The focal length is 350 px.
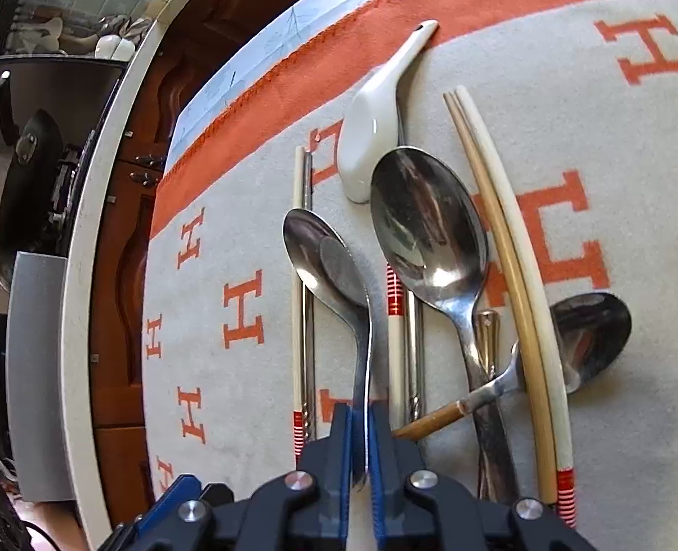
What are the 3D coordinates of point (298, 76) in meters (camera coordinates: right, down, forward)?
(-0.032, -0.151, 0.227)

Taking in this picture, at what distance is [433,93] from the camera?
147 mm

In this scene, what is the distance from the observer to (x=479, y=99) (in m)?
0.13

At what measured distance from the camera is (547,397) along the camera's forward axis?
0.290 ft

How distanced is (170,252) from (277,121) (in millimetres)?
174

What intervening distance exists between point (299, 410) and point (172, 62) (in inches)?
29.86

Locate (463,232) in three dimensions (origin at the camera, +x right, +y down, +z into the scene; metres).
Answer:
(0.042, -0.016, 0.112)

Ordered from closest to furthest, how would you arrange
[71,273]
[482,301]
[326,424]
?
1. [482,301]
2. [326,424]
3. [71,273]

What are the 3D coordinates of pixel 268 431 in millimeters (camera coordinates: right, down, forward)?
(-42, 88, 180)

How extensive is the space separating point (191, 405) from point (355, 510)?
0.563 ft

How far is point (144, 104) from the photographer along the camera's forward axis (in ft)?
1.68

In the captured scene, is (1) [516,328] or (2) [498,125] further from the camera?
(2) [498,125]

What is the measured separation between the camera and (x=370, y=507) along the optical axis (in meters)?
0.13

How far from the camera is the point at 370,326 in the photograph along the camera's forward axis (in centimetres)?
14.1

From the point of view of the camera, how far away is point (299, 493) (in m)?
0.07

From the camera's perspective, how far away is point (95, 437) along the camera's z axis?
0.33 meters

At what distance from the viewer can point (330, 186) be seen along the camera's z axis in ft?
0.59

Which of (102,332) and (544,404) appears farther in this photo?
(102,332)

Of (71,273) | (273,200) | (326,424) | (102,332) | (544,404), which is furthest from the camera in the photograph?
(102,332)

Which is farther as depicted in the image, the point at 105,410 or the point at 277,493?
the point at 105,410

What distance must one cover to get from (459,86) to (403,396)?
132mm

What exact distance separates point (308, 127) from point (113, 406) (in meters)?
0.42

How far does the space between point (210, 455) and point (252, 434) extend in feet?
0.21
